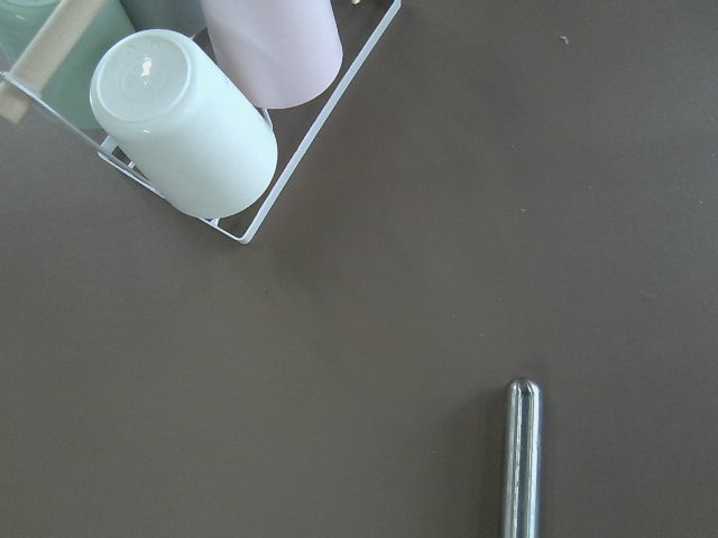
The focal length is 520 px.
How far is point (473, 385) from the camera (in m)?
0.361
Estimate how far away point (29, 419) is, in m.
0.373
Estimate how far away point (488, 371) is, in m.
0.362
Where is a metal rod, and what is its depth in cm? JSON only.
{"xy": [519, 521], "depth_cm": 32.9}
